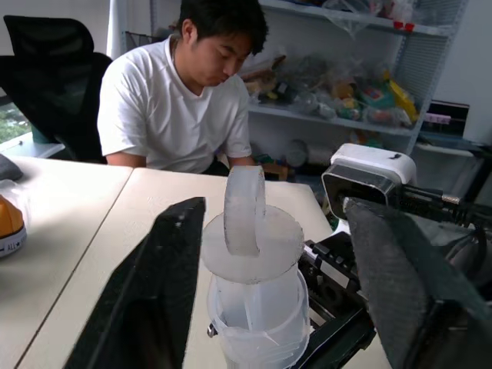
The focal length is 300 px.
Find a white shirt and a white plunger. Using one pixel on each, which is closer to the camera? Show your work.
White shirt: pixel (180, 100), depth ≈ 85.1 cm
White plunger: pixel (244, 212), depth ≈ 9.3 cm
Comparison: 9.3 < 85.1
Closer to the camera: white plunger
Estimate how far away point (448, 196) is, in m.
0.146
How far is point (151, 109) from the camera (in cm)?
81.8
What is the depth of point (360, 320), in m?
0.147
